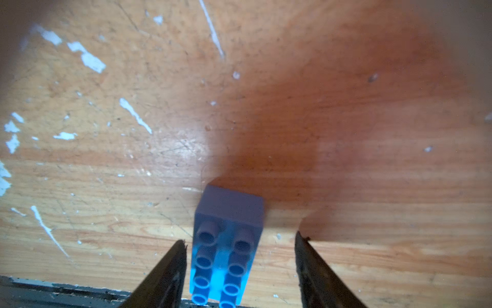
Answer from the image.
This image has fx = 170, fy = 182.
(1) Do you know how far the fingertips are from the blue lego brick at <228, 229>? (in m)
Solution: 0.025 m, roughly.
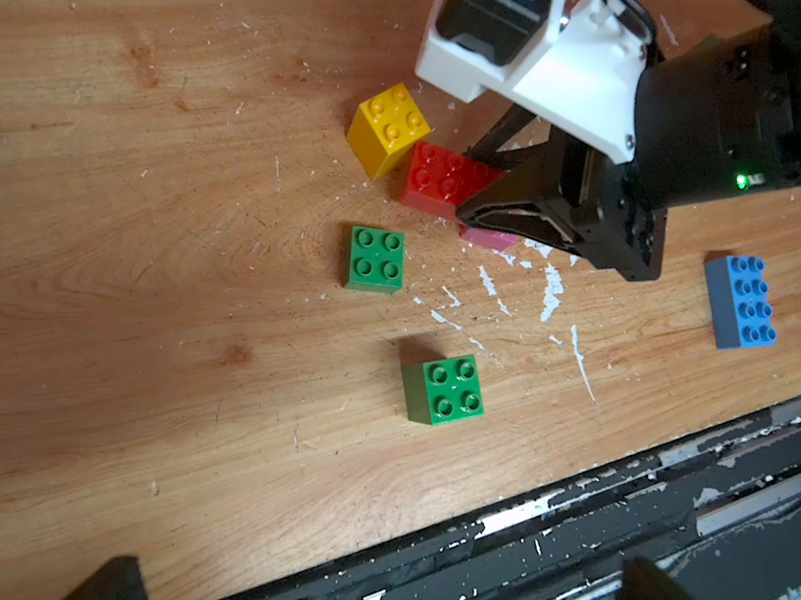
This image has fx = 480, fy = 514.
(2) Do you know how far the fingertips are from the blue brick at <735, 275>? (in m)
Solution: 0.368 m, roughly.
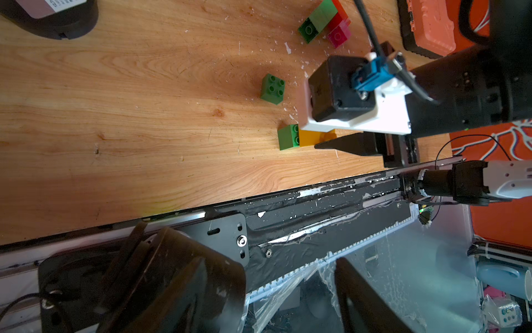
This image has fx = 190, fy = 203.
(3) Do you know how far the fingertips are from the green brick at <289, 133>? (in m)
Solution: 0.199 m, roughly.
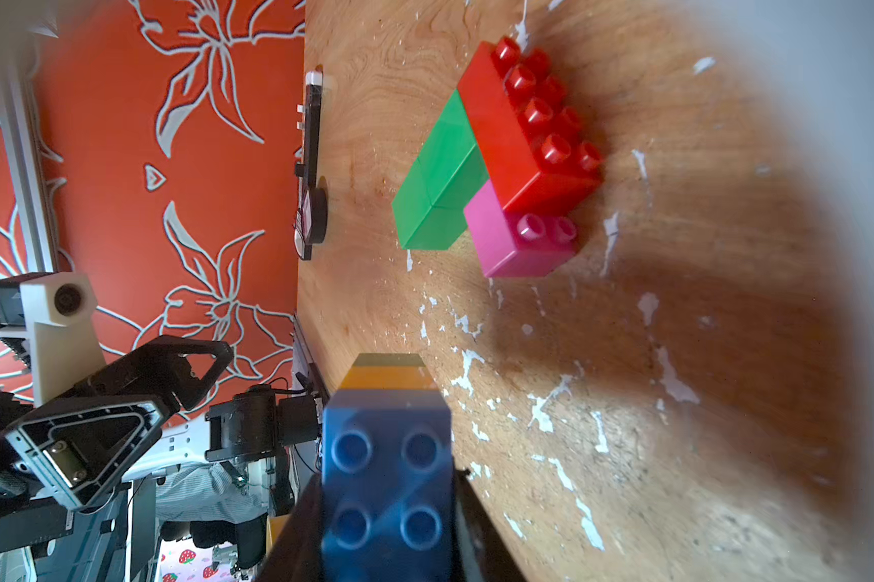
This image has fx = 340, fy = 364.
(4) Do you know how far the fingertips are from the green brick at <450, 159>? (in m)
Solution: 0.130 m, roughly.
